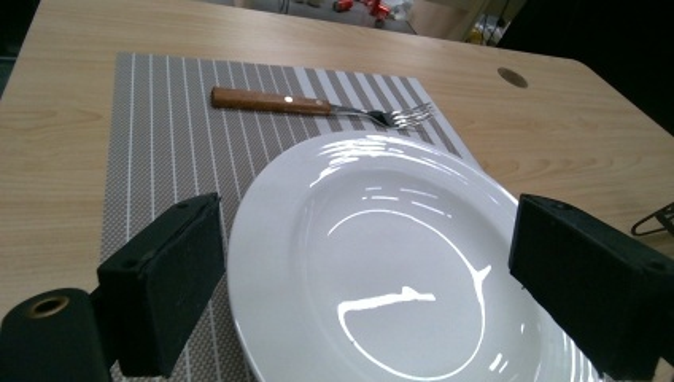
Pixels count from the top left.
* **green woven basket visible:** no
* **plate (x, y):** (382, 207)
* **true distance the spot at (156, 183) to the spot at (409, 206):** 6.7 inches
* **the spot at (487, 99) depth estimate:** 16.8 inches
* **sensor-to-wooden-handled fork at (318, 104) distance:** 11.7 inches
